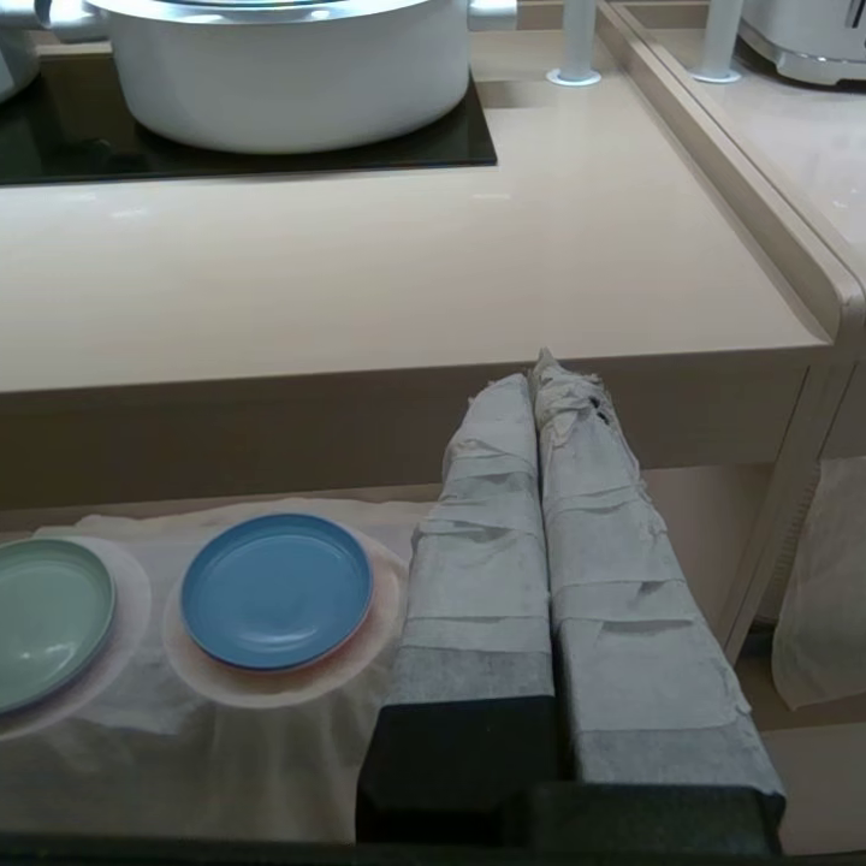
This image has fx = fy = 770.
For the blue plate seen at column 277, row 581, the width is 19.1 cm.
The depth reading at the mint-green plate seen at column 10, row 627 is 77.3 cm.
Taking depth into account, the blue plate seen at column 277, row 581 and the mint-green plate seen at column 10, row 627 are 26.6 cm apart.
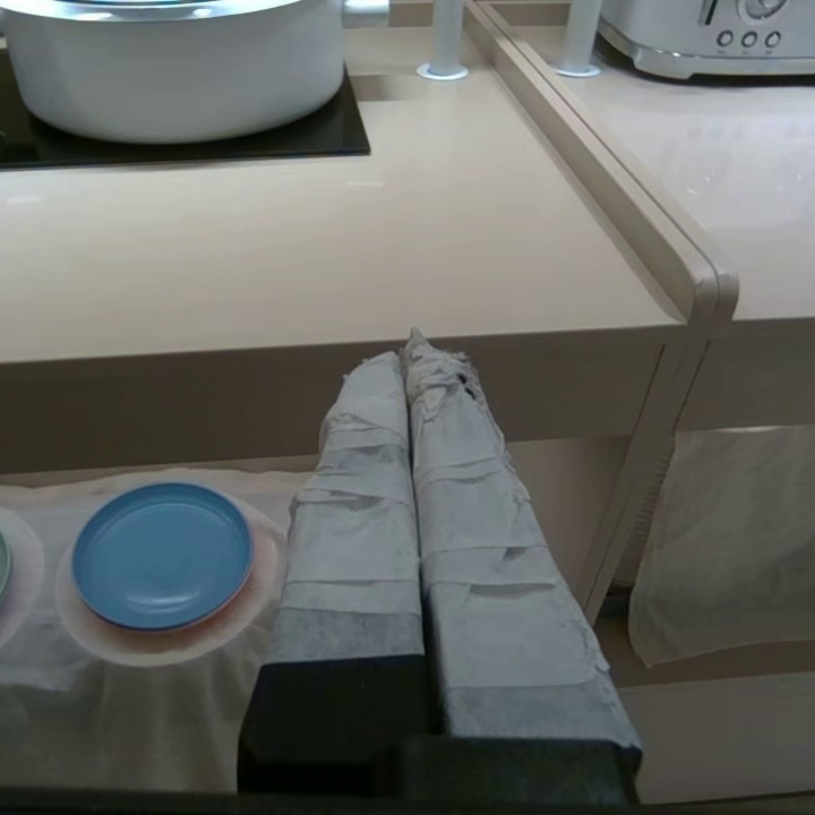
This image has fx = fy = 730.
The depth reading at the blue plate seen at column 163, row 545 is 81.4 cm.
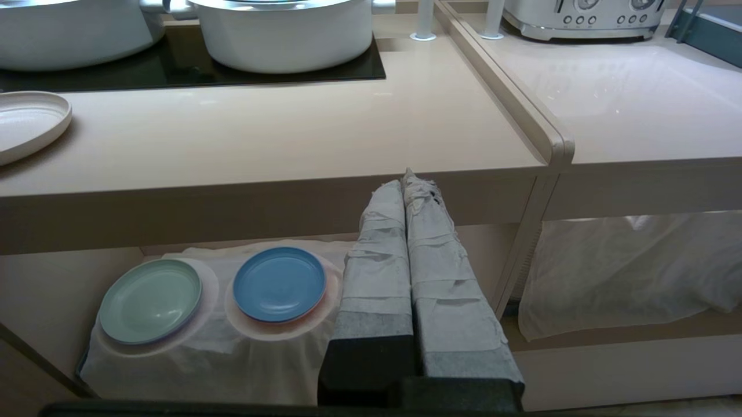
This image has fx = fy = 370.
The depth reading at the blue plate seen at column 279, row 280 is 81.2 cm.
